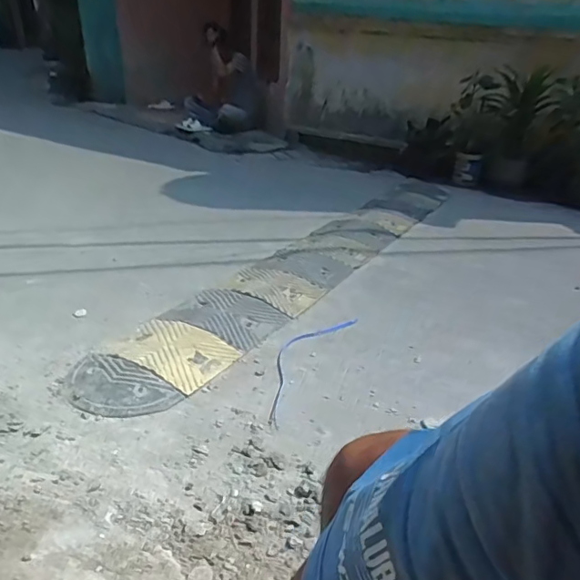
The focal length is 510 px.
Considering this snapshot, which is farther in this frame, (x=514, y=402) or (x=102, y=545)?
(x=102, y=545)

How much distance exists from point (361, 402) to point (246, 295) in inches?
23.64

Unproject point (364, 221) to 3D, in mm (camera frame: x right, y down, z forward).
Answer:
(362, -316, 2520)

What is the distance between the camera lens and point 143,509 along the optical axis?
33.67 inches

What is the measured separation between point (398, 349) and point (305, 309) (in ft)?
1.15

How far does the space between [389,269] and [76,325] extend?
1.21 metres

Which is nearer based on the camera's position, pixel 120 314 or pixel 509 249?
pixel 120 314

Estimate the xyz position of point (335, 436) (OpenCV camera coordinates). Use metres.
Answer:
(0.103, 0.332, 1.110)

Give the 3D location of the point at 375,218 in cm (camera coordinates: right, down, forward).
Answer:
(42.1, -33.9, 256.0)

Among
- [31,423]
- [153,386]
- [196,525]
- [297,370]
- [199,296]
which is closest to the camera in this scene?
[196,525]

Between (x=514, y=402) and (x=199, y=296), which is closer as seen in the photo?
(x=514, y=402)

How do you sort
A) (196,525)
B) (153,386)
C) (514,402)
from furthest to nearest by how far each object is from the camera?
(153,386) → (196,525) → (514,402)

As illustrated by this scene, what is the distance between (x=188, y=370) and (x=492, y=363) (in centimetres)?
84.2

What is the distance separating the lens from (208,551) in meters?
0.78

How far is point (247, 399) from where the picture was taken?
3.951 ft

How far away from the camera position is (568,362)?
0.17m

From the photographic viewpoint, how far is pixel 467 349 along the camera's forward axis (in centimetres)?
147.5

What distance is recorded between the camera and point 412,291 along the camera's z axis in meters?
2.00

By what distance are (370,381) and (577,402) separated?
3.843 feet

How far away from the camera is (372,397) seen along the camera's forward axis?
124.6 cm

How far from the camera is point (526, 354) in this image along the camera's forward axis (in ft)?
4.92

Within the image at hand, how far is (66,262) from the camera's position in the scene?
2008 millimetres

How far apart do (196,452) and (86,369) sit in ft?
1.36
